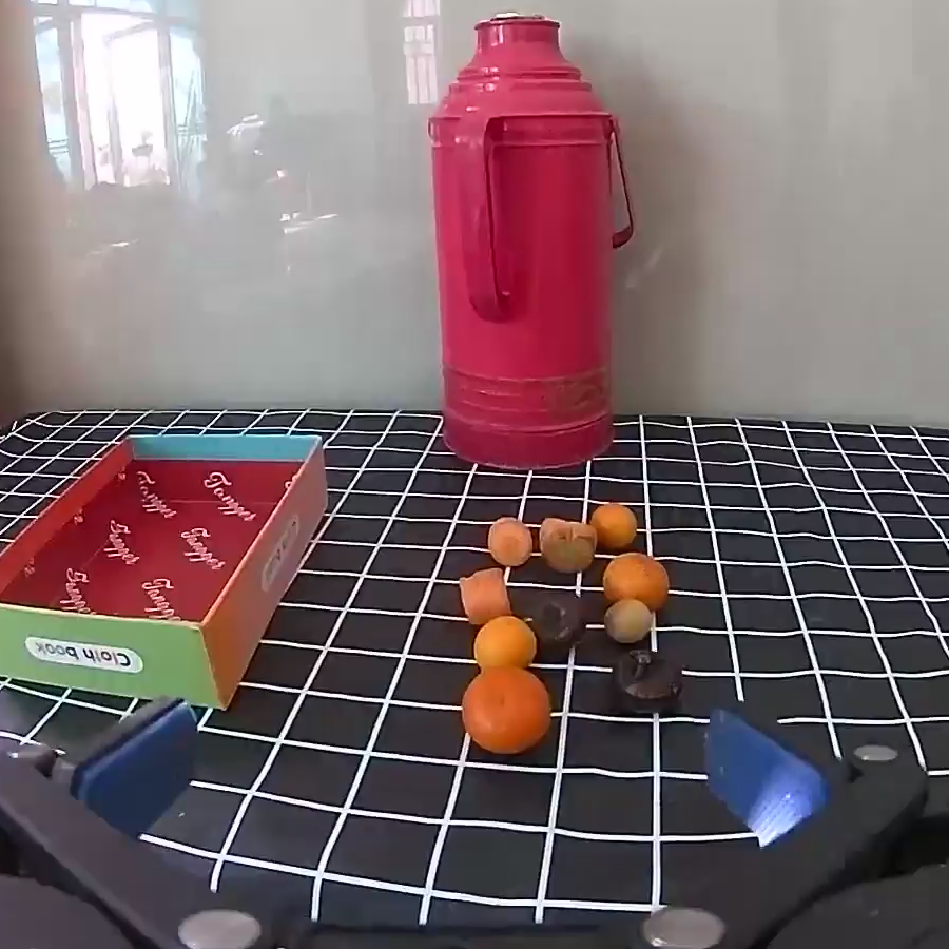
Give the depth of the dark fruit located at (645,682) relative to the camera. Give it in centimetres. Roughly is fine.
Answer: The depth is 38cm.
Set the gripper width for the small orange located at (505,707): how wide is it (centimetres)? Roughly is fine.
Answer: I'd say 4cm.
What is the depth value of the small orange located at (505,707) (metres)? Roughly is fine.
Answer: 0.35m or so.
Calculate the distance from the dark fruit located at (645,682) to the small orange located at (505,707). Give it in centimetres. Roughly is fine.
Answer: Straight line: 8cm.
